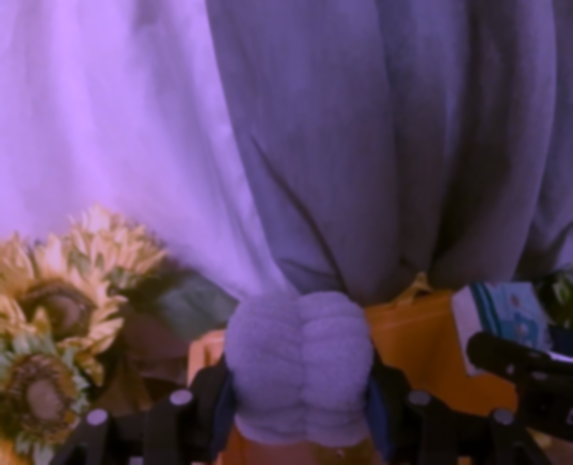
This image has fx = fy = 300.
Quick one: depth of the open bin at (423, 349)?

29.4 cm.

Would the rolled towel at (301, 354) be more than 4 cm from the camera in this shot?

Yes.

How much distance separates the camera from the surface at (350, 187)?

24.5 cm.

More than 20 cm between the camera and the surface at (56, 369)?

No.

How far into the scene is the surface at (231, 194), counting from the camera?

30.4 cm.

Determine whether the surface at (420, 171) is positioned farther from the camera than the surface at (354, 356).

Yes.

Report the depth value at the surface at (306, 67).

20.3 cm.

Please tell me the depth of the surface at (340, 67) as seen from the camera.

19.6 cm.

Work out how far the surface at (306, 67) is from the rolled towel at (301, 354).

20.4 cm.

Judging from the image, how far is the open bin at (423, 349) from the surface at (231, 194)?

27.6 cm.

